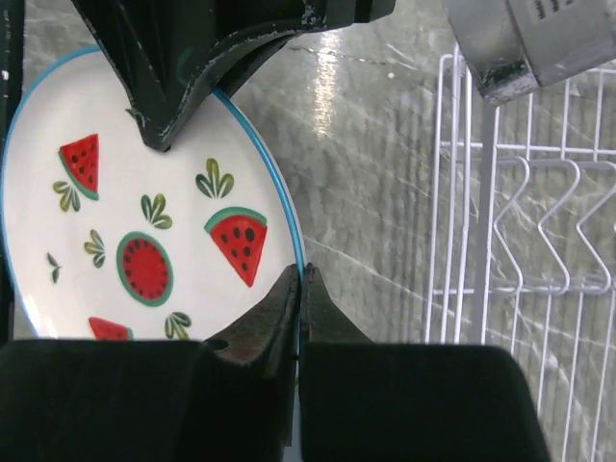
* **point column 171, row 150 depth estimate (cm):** 17.5
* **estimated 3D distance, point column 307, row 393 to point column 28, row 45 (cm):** 32.2
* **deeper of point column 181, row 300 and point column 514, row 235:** point column 514, row 235
